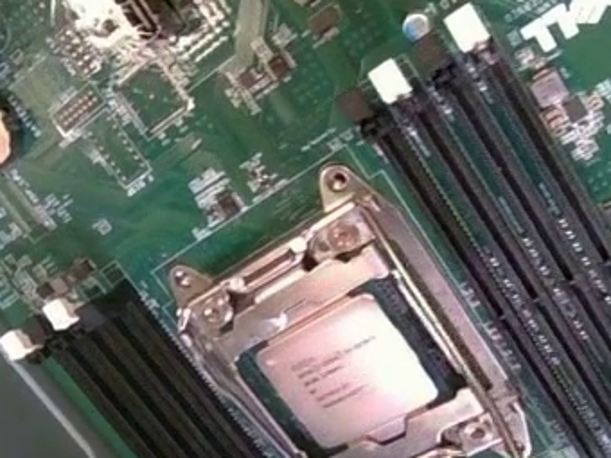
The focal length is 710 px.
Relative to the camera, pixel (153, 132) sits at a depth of 0.197 m.
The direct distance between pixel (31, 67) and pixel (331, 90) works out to 0.083 m.
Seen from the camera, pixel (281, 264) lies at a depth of 0.193 m.
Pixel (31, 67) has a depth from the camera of 0.200 m.
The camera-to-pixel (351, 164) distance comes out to 0.187 m.
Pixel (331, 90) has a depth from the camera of 0.182 m.
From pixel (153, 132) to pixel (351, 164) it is 0.055 m.
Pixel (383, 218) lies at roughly 0.188 m from the camera.
